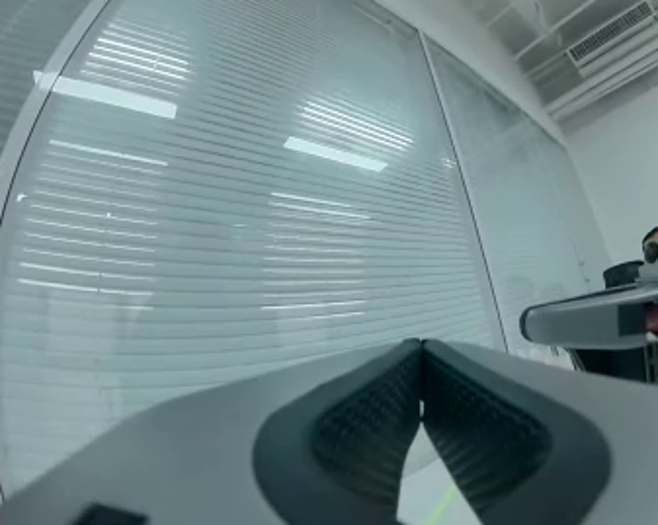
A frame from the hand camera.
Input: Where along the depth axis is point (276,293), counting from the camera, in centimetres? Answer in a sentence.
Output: Point (276,293) is at a depth of 53.9 centimetres.
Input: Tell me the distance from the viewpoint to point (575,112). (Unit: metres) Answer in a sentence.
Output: The distance from the camera to point (575,112) is 2.148 metres.
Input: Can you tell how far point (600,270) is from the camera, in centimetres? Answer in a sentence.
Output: The distance from the camera to point (600,270) is 156.1 centimetres.
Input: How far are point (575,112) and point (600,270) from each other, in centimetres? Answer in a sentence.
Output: Point (600,270) lies at a distance from point (575,112) of about 194.8 centimetres.
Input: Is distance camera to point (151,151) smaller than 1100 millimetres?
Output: Yes.
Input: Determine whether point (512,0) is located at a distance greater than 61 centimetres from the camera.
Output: Yes.
